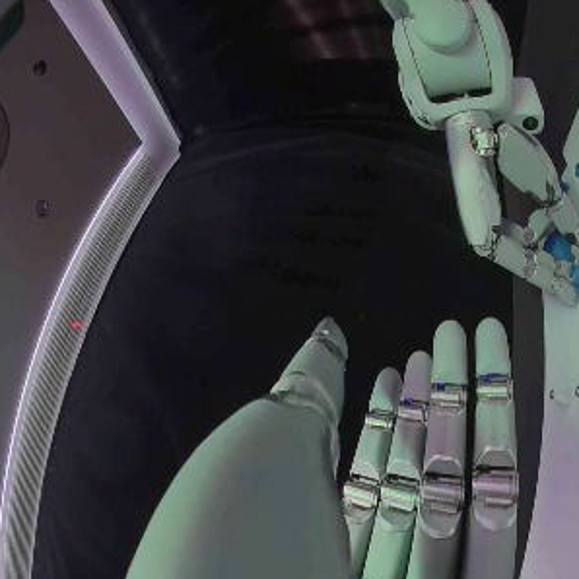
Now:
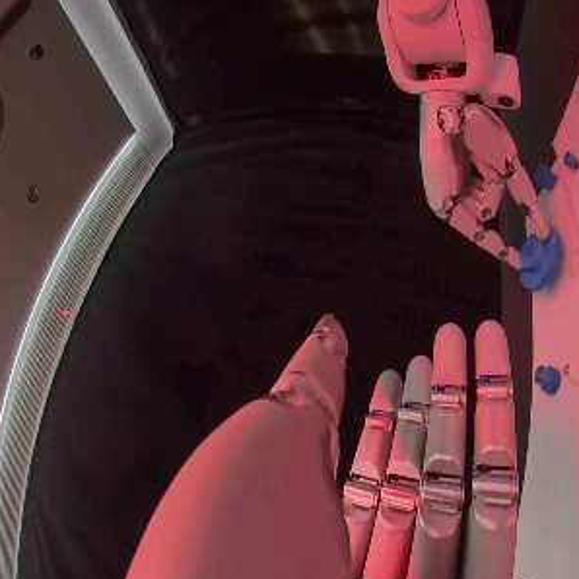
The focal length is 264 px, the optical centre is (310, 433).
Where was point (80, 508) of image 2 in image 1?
[93, 516]
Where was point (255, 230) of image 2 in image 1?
[263, 238]
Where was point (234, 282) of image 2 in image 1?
[243, 292]
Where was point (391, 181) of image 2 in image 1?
[399, 185]
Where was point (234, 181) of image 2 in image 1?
[241, 189]
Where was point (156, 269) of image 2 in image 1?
[165, 278]
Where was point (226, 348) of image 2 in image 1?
[236, 359]
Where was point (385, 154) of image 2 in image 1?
[392, 157]
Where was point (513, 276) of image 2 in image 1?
[524, 287]
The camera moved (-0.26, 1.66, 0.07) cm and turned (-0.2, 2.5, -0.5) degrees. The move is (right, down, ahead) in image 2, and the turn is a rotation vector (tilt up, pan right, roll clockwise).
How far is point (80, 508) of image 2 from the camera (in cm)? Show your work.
Same point in image 1: (93, 516)
Lens distortion: too large to triangulate
Estimated depth ≈ 70.3 cm
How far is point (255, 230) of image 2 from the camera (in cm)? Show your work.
Same point in image 1: (263, 238)
Lens distortion: too large to triangulate
Estimated depth ≈ 75.5 cm
